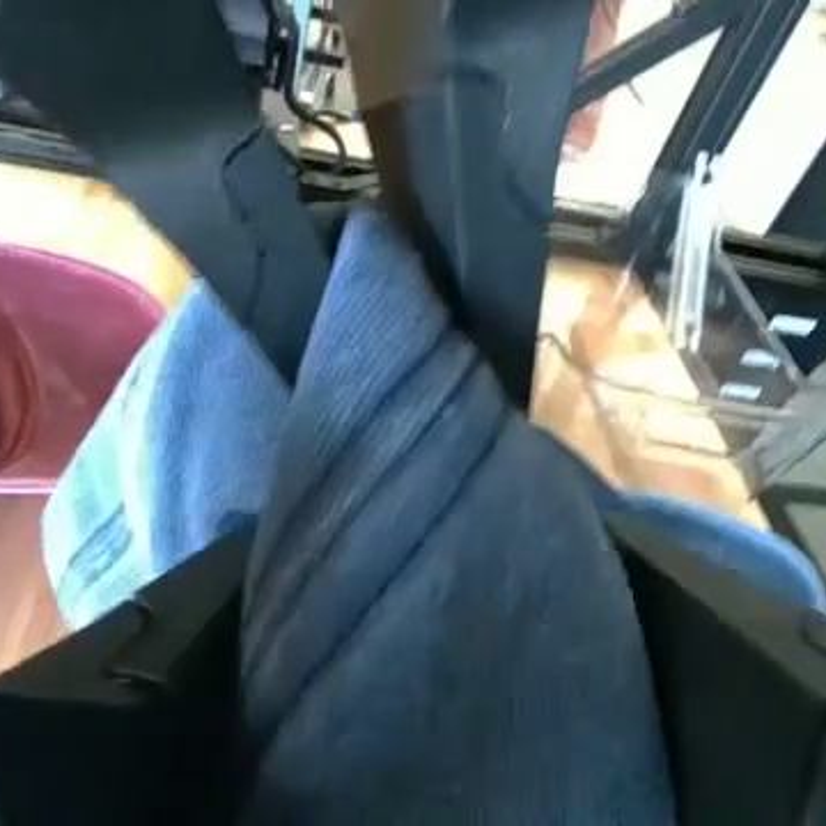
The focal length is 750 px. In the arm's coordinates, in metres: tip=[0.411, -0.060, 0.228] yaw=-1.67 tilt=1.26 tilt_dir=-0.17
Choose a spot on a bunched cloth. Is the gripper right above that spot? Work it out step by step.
Bunched cloth: pixel (423, 496)
Spot straight below the gripper: (461, 548)
Gap right in the picture ≈ -0.014 m
Gap up in the picture ≈ -0.021 m, after correcting for the viewing angle (in raw pixels, the point is above the landing spot)
Picture right, in the arm's axes = (cos(yaw), sin(yaw)) = (cos(-1.67), sin(-1.67)) = (-0.099, -0.995)
Picture up, in the arm's axes = (-sin(yaw), cos(yaw)) = (0.995, -0.099)
Move = gap right × picture right + gap up × picture up = -0.014 × (-0.099, -0.995) + (-0.021) × (0.995, -0.099) = (-0.020, 0.016) m
Goal = tip + move = (0.411, -0.060) + (-0.020, 0.016) = (0.391, -0.044) m
Length of the move = √((-0.020)² + 0.016²) = 0.026 m
Lined up (within 0.02 m)? 0.026 ≥ 0.02, so no
